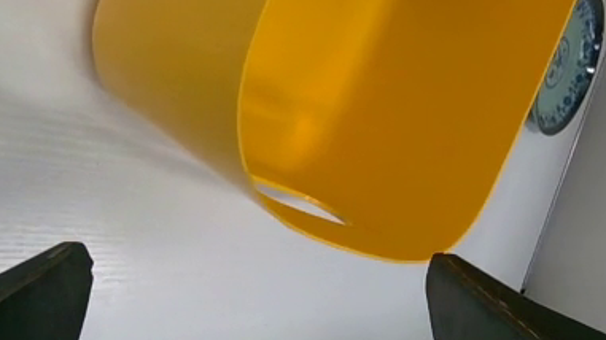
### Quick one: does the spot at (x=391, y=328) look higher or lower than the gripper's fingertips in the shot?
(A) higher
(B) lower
(B) lower

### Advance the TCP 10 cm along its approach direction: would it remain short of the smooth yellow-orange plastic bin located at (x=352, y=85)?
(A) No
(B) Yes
(B) Yes

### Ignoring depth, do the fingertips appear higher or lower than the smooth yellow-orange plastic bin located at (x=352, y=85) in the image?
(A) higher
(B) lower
(B) lower

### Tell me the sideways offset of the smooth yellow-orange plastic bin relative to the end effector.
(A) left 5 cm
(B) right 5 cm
(B) right 5 cm

